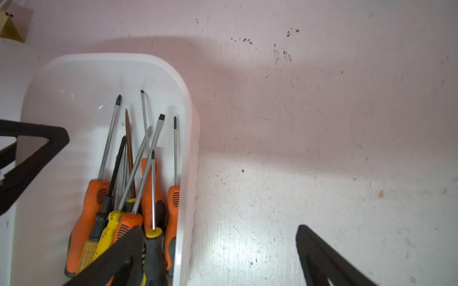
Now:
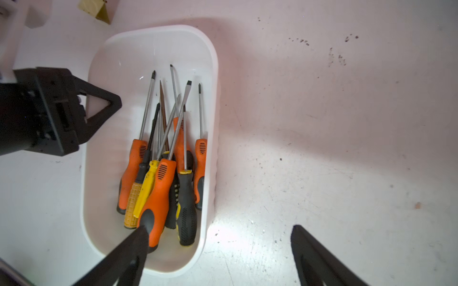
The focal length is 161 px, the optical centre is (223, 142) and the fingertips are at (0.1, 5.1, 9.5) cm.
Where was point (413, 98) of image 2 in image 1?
[359, 86]
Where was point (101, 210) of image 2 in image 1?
[42, 275]
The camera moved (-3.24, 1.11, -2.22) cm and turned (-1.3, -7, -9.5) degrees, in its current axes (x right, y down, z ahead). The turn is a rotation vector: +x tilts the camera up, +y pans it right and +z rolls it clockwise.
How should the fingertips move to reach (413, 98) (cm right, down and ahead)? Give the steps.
In image 1: (359, 86)
Lens distortion: small
With the camera's turn undone = (359, 86) rotated by (1.3, 7, 9.5) degrees = (407, 103)
Disparity in x = 407 − 413 = -6 px, too small to triangulate
Estimated depth ≈ 16.7 cm
Right of the camera ≈ 19.9 cm
Down from the camera ≈ -4.3 cm
Offset = (right, down, depth) − fingertips = (19.9, -4.3, 16.7) − (0.1, 5.1, 9.5) = (19.8, -9.4, 7.2) cm
Between the fingers? no
